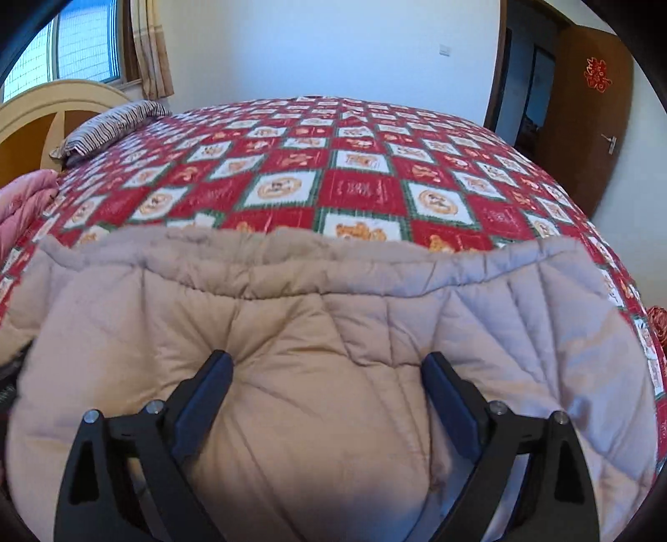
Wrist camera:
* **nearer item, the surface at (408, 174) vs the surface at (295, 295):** the surface at (295, 295)
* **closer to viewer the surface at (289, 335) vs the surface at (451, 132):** the surface at (289, 335)
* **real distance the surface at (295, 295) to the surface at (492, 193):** 0.37 metres
